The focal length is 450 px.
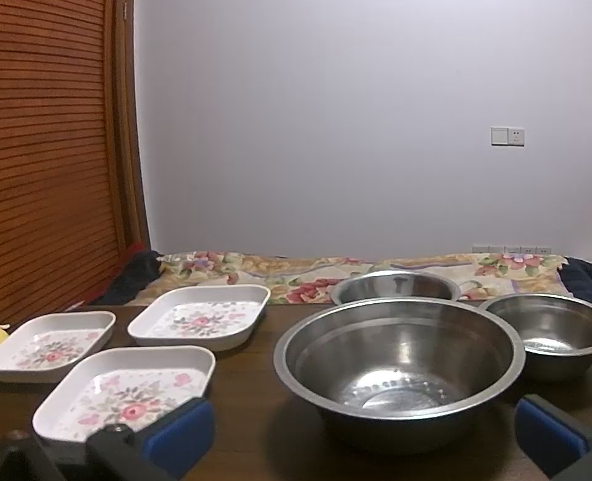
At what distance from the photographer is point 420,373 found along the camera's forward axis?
1.113 feet

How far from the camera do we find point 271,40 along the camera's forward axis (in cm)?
212.7

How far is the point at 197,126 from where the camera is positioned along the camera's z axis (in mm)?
2310

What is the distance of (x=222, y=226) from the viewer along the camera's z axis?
240.4cm

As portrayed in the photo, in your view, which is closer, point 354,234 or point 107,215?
point 107,215

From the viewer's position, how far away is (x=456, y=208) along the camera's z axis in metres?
2.115

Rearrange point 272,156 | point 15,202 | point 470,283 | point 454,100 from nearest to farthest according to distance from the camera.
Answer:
point 15,202 → point 470,283 → point 454,100 → point 272,156

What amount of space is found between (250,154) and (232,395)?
2.030 m

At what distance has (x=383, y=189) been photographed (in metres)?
2.177

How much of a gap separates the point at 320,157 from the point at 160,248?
104.8cm

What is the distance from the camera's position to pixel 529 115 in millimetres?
1928

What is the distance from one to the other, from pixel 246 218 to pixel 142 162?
0.694 metres

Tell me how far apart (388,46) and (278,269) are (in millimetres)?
1246

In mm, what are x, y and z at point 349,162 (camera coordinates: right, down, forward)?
(252, -386, 2185)

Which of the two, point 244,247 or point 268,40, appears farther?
point 244,247

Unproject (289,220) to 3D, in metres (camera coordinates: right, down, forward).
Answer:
(-0.036, -0.104, 2.313)

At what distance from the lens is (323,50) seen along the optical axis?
208.5 cm
